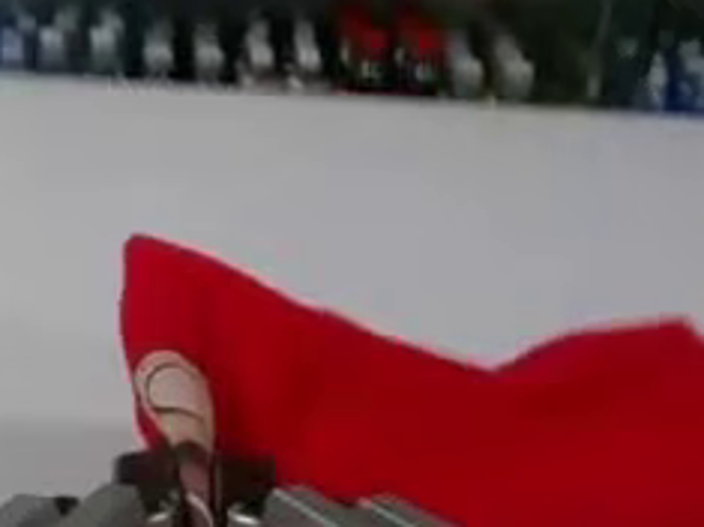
Tell me the distance between the camera and the spot at (88, 402). Use cm. Digits only.

32.9

So how far away from us is the spot at (247, 175) in this picture (cm)? Digits only.

50.2

Compute the depth of the spot at (672, 55) in camera coordinates. Use cm. Digits only.

157.3

